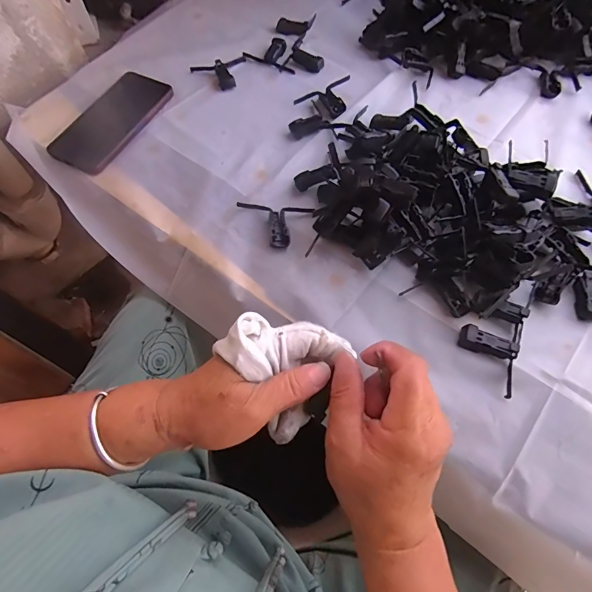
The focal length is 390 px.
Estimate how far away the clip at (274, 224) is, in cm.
41.5
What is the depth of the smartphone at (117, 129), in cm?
49.4
